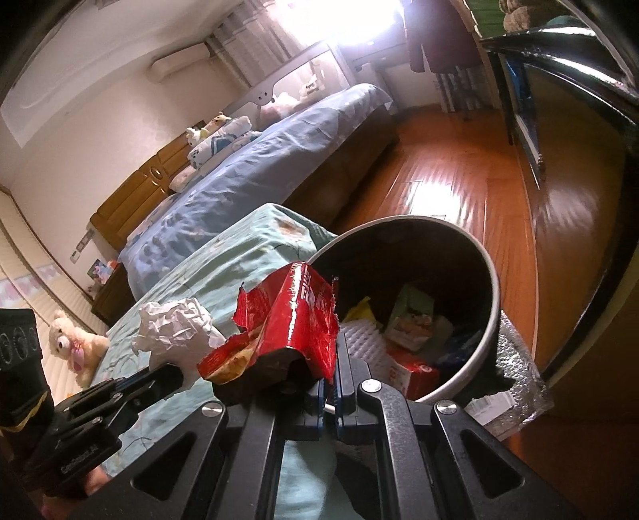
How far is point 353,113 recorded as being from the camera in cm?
110.5

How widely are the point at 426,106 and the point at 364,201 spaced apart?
157.3cm

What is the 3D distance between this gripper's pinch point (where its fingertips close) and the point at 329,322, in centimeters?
2.7

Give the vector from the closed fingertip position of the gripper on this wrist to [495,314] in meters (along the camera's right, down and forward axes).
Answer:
(0.112, -0.011, 0.005)

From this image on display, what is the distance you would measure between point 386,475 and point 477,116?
2.184 meters

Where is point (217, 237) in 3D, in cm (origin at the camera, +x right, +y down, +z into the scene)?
(-21.2, -7.4, 45.2)

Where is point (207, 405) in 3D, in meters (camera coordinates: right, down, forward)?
(-0.038, 0.042, 0.065)

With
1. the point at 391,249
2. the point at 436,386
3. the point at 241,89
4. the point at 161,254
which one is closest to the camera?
the point at 436,386

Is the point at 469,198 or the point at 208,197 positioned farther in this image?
the point at 469,198

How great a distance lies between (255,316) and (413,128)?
208.0 cm

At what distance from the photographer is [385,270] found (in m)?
0.288

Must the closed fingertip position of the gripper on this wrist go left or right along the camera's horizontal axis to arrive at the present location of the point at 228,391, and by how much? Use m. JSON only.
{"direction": "left", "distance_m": 0.040}

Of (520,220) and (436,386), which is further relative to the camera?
(520,220)

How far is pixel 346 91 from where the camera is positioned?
1.209 m

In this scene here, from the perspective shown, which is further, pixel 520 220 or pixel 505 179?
pixel 505 179

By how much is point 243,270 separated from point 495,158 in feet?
4.387

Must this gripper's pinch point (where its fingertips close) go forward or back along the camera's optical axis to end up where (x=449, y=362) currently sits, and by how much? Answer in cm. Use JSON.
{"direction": "forward", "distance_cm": 4.9}

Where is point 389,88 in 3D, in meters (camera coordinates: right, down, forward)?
(0.605, -1.745, 1.765)

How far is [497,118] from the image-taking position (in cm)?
121.4

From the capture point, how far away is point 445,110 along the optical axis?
5.299ft

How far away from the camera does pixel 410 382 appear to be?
0.184 metres

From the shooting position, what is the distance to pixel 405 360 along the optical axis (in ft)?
0.726

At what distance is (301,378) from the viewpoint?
83mm

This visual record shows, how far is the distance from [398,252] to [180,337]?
23.1 centimetres

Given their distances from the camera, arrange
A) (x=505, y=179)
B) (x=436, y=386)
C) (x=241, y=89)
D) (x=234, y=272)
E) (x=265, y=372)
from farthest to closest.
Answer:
(x=241, y=89), (x=505, y=179), (x=234, y=272), (x=436, y=386), (x=265, y=372)

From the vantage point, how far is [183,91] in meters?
1.960

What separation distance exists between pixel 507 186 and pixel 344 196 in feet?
2.587
